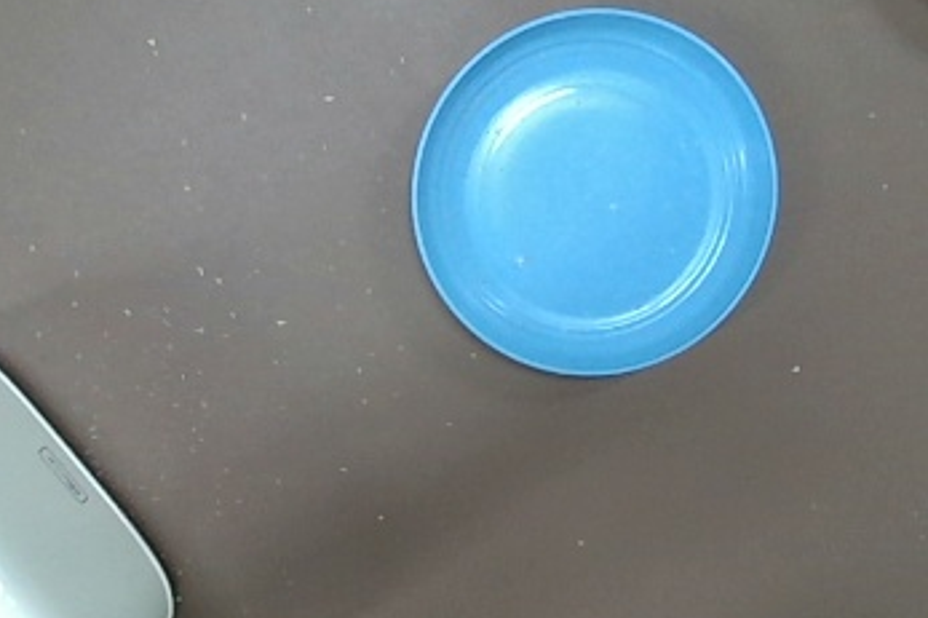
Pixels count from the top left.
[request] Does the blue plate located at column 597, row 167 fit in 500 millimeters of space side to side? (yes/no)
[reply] yes
